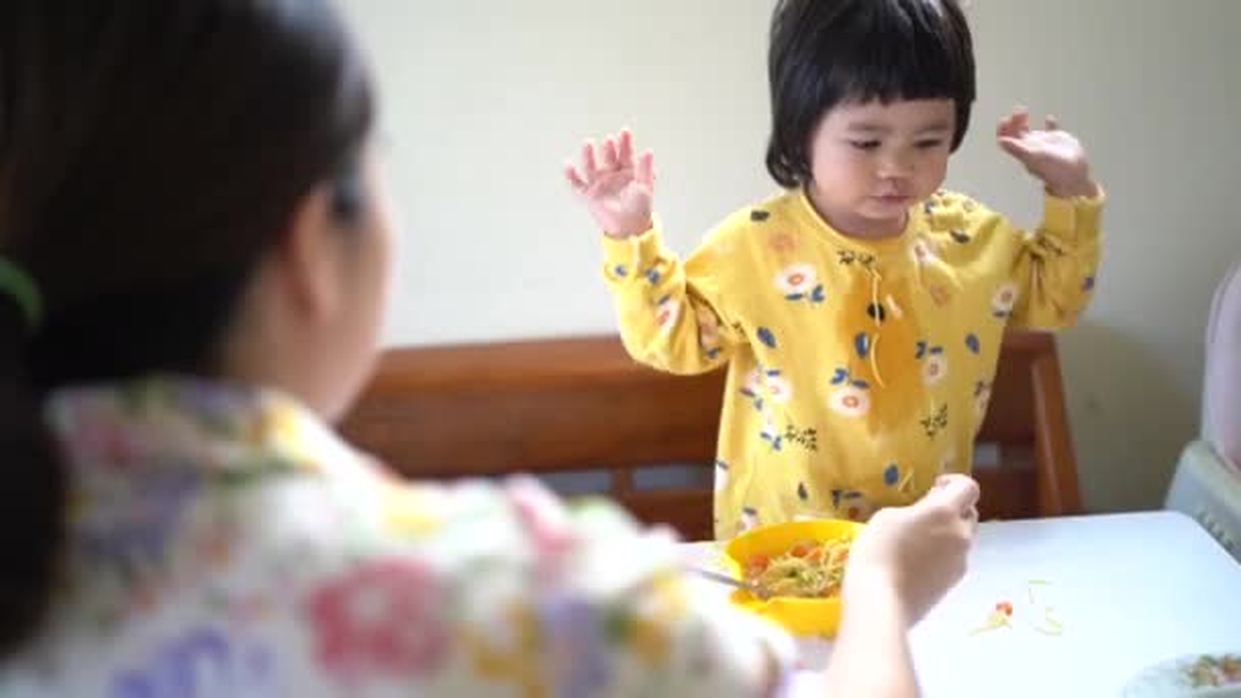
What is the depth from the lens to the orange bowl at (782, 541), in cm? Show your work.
Edges: (731, 539), (851, 539)
Physical span across the view ≈ 10.4 cm
Span in the image = 851 − 731 = 120 px
Focal length ≈ 1220 px
Depth = focal length × physical span ÷ span in the image = 1220 × 10.4 ÷ 120 = 105.7 cm
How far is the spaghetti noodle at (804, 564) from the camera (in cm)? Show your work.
Edges: (744, 579), (845, 568)
Physical span across the view ≈ 8.8 cm
Span in the image = √((845 − 744)² + (579 − 568)²) = 102 px
Depth = focal length × physical span ÷ span in the image = 1220 × 8.8 ÷ 102 = 105.3 cm
